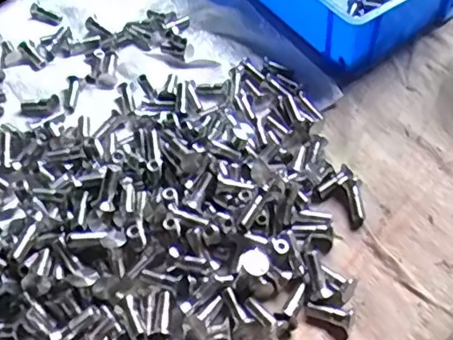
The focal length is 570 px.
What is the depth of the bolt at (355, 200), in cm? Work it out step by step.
Edges: (349, 177), (360, 227)
True span ≈ 4.3 cm
Span in the image = √((360 − 349)² + (227 − 177)²) = 51 px
Depth = focal length × true span ÷ span in the image = 570 × 4.3 ÷ 51 = 48.1 cm
